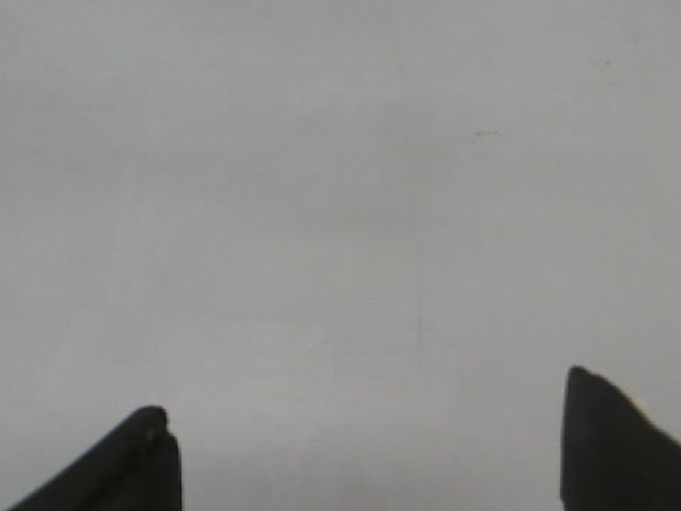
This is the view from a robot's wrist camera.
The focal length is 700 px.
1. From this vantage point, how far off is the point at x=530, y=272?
~314 mm
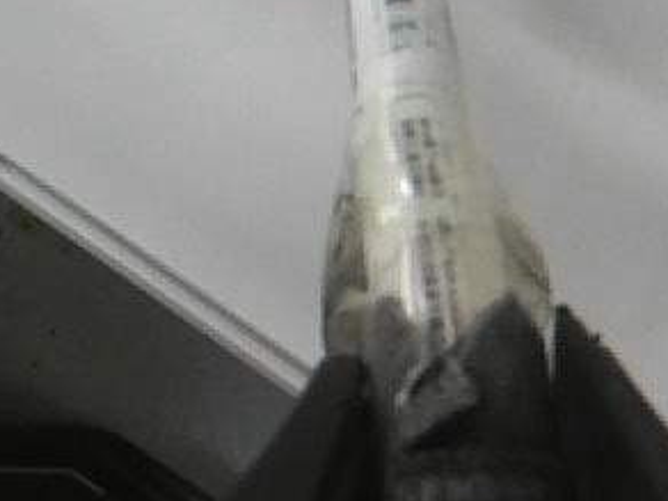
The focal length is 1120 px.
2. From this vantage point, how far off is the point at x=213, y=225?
~305 mm
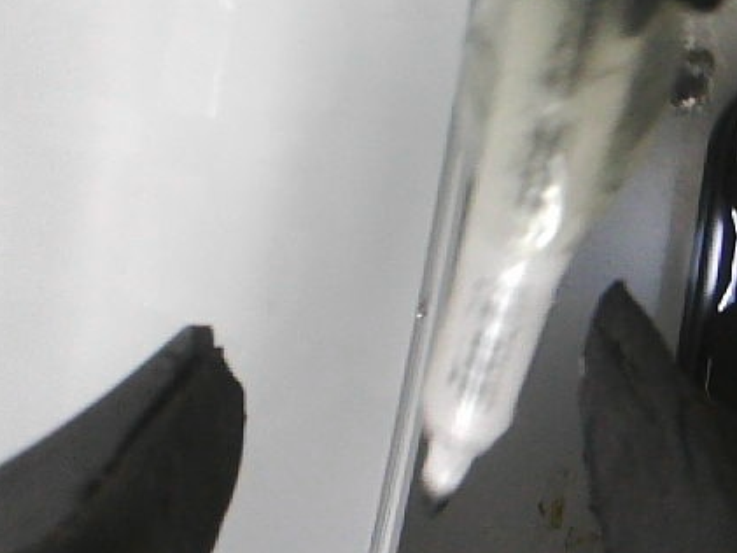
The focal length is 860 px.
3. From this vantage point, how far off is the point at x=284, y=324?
~326 mm
